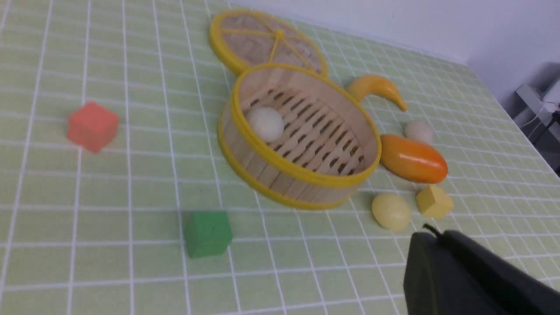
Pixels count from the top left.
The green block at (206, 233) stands 3 cm high.
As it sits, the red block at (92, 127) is 3 cm tall.
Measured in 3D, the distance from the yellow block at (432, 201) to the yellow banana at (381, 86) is 28 cm.
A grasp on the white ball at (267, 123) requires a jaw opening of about 5 cm.
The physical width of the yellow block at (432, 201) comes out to 5 cm.
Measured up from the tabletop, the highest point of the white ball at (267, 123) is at 6 cm.
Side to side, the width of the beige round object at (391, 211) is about 5 cm.
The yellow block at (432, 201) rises 4 cm from the tabletop.
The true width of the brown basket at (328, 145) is 19 cm.
